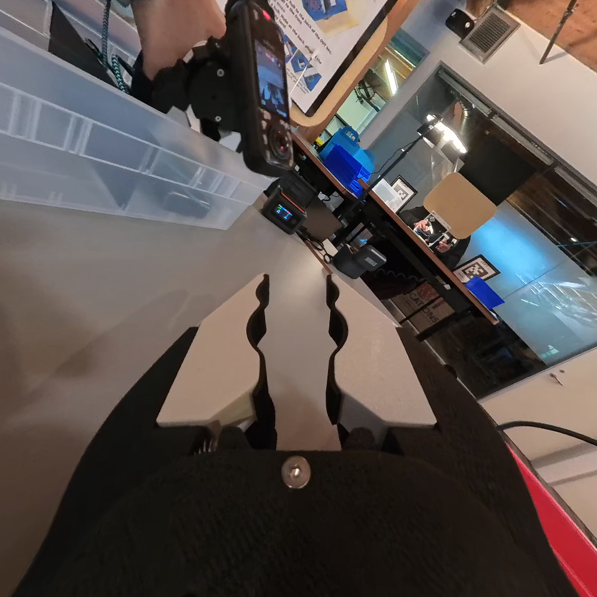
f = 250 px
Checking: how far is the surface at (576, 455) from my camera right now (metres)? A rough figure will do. Depth: 2.99 metres.
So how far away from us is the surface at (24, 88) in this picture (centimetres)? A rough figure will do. It's 13 centimetres away.
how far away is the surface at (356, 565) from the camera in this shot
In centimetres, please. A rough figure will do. About 4 centimetres from the camera.
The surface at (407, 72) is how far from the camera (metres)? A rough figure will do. Roughly 3.37 metres.
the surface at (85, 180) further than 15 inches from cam no
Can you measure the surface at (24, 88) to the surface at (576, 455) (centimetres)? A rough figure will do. The distance is about 490 centimetres.
